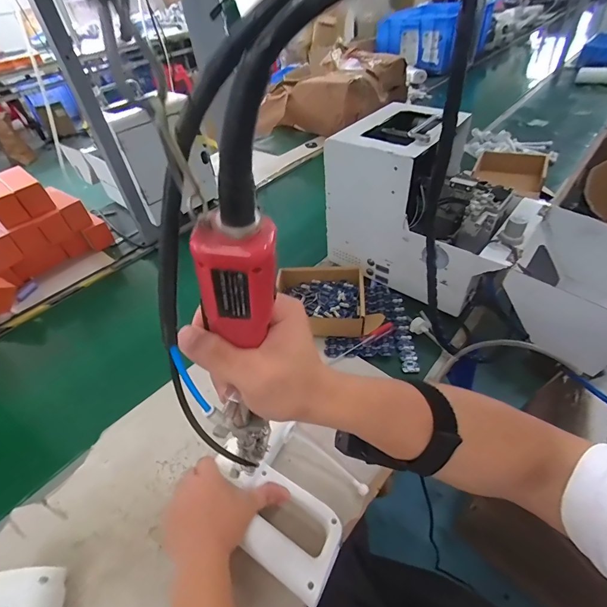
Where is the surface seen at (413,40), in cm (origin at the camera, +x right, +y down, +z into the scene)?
(49.0, -116.6, 155.5)

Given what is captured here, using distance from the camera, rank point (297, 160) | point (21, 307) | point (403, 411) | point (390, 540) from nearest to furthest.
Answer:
point (403, 411) < point (390, 540) < point (21, 307) < point (297, 160)

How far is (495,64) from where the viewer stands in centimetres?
197.8

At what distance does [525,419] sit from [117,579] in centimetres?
48.4

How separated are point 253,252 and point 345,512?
412 millimetres

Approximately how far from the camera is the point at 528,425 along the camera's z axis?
0.293m

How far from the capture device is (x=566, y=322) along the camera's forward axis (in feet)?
1.652

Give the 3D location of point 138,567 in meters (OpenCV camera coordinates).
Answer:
(-0.200, 0.322, 0.421)

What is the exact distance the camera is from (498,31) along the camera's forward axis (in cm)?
173.3

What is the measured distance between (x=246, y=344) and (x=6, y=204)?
0.851 meters

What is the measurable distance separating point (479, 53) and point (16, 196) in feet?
7.376

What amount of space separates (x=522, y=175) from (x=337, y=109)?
0.605 m

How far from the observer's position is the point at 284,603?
378 mm

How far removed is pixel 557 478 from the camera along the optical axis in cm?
27.8

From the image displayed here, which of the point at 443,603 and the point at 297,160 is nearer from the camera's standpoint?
the point at 443,603

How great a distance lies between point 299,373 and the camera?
223mm

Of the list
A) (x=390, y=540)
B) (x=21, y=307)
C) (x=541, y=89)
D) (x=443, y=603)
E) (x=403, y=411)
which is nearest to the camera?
(x=403, y=411)

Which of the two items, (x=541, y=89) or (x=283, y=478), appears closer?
(x=283, y=478)

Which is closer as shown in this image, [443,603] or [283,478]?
[283,478]

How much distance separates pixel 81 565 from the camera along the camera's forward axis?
413 millimetres

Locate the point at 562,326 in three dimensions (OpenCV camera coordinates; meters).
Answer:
(0.383, 0.034, 0.512)

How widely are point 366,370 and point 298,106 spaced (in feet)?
3.518

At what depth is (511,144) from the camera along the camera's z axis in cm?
111.5
